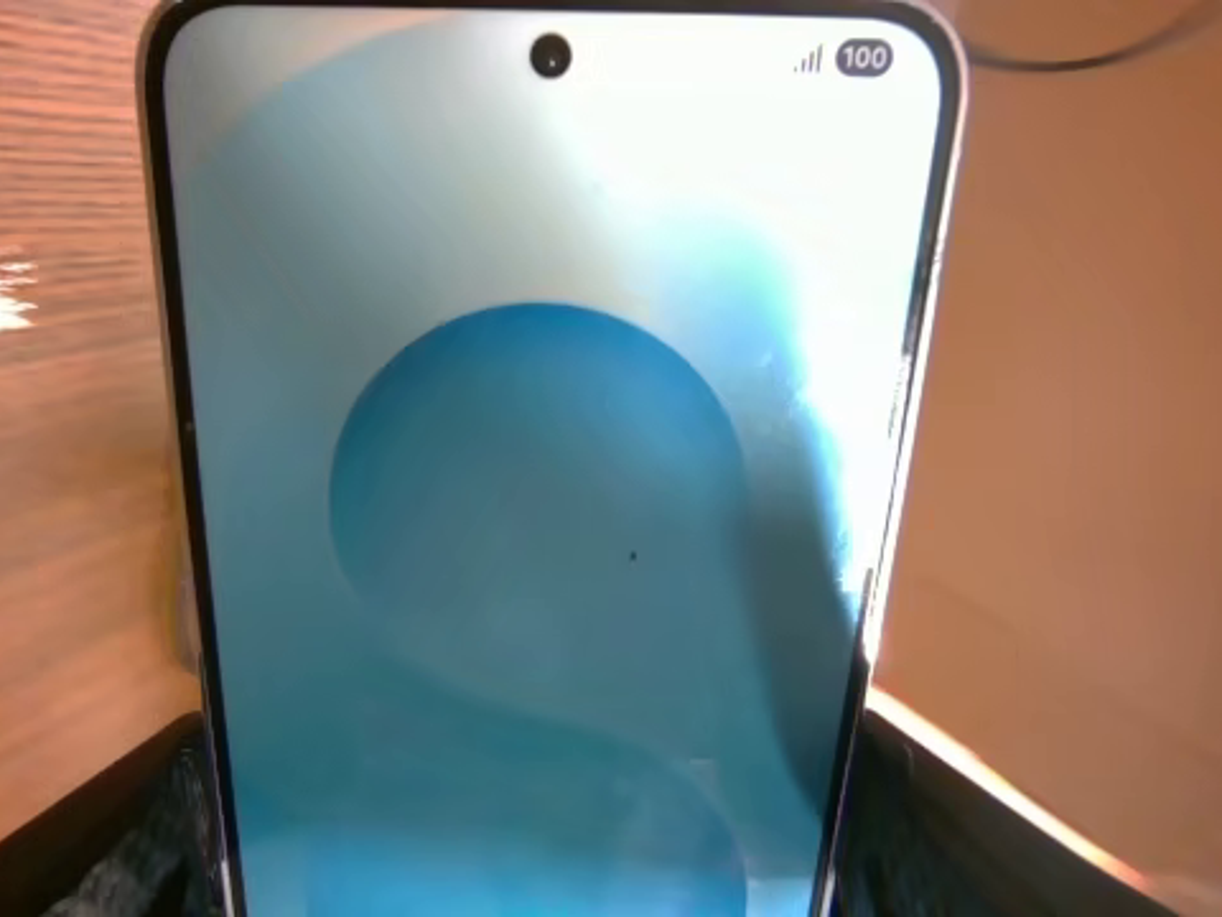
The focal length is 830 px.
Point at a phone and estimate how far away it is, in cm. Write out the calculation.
Location: (546, 227)
Opposite edges: (182, 458), (905, 458)
Size in pixels = 905 - 182 = 723 px
Physical size ≈ 7.1 cm
Distance from the camera = focal length * physical size / size in pixels = 830 * 7.1 / 723 = 8.2 cm
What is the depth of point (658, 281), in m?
0.075
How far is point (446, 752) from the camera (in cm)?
9.2
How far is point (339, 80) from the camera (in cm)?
7.1
